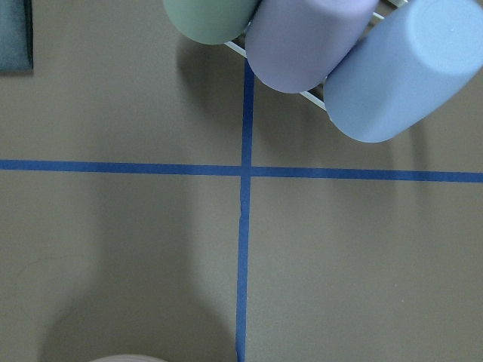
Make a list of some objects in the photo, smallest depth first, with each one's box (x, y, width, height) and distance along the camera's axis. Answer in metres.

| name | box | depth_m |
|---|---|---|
| light blue cup | [324, 0, 159, 143] | 0.193 |
| light green cup | [164, 0, 96, 44] | 0.263 |
| dark teal cloth | [0, 0, 33, 72] | 0.337 |
| white wire rack | [225, 13, 160, 98] | 0.342 |

